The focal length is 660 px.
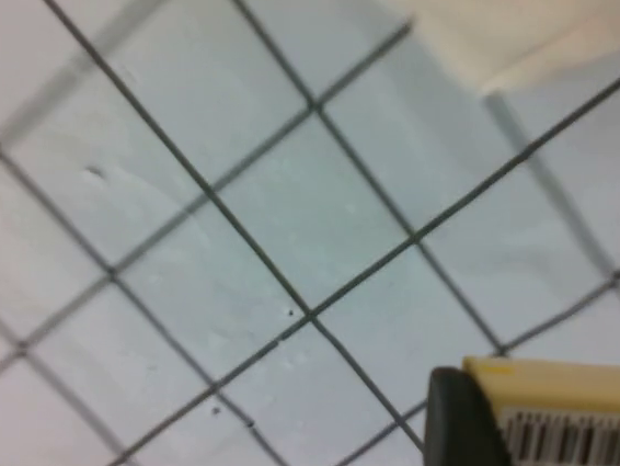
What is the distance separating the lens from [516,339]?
0.222 metres

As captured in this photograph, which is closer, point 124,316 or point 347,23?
point 347,23

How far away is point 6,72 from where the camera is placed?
196mm

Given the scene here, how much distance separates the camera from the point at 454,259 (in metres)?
0.214

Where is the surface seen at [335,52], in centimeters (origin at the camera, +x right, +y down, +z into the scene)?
(0.7, -5.2, 19.4)

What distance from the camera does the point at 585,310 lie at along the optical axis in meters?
0.219

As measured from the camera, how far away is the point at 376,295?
218 millimetres

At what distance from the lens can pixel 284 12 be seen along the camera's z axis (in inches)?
7.51

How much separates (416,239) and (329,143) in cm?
4.2

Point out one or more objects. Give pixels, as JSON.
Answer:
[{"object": "eraser", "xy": [574, 418]}]

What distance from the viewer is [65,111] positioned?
0.199 metres

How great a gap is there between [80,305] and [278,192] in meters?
0.076

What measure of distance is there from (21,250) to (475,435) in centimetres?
16.8

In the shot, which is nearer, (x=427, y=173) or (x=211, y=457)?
(x=427, y=173)

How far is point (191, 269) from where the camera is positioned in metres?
0.215

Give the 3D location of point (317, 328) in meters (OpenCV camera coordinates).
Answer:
(0.002, 0.032, 0.222)

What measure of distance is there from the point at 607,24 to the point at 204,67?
0.116 m
